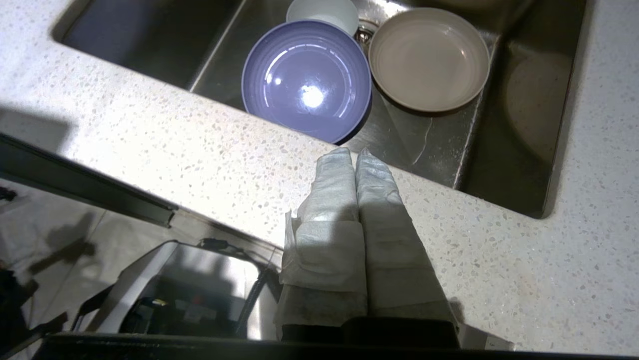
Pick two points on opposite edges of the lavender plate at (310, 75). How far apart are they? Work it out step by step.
True size ≈ 19.3 cm
Endpoints: (249, 54), (370, 97)
Apparent size = sqrt((370 - 249)^2 + (97 - 54)^2) = 128 px
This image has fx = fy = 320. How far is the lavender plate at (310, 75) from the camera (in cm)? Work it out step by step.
Depth = focal length * true size / apparent size = 320 * 19.3 / 128 = 48.2 cm
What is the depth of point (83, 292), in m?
1.066
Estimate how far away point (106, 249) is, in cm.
110.7
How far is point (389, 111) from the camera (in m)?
0.532
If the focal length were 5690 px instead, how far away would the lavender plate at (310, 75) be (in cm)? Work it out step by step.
Depth = focal length * true size / apparent size = 5690 * 19.3 / 128 = 857.9 cm
